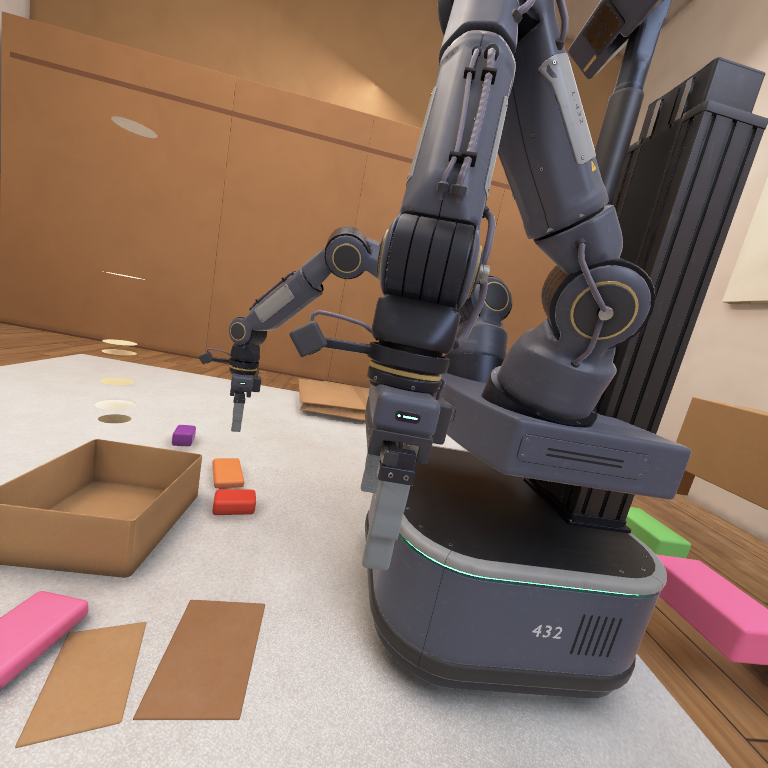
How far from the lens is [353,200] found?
2467 millimetres

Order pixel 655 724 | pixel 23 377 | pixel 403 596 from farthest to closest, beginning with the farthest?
1. pixel 23 377
2. pixel 655 724
3. pixel 403 596

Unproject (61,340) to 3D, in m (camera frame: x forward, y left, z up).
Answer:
(2.286, 2.076, 0.280)

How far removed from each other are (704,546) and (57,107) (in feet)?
13.219

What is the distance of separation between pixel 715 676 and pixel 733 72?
1.077 metres

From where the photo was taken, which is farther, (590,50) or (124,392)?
(124,392)

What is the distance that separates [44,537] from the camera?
2.020 ft

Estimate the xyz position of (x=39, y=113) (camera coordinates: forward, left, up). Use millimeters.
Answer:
(2209, 2144, 1684)

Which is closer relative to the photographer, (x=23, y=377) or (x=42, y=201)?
(x=23, y=377)

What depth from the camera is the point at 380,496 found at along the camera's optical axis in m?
0.252

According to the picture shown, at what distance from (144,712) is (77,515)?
33.6cm

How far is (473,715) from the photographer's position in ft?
1.748

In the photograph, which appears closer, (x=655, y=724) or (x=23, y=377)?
(x=655, y=724)

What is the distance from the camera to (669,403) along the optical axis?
6.289ft

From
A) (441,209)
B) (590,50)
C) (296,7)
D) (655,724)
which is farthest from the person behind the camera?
(296,7)

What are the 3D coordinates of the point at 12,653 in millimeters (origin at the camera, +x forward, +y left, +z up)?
(461, 483, -350)

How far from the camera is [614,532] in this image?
66.3cm

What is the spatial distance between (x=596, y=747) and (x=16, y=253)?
11.755 ft

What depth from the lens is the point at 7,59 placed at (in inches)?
84.33

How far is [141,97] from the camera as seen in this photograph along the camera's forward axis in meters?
2.240

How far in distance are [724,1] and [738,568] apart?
303.0 cm

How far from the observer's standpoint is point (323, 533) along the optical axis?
886 mm

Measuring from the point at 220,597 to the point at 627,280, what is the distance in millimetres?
798
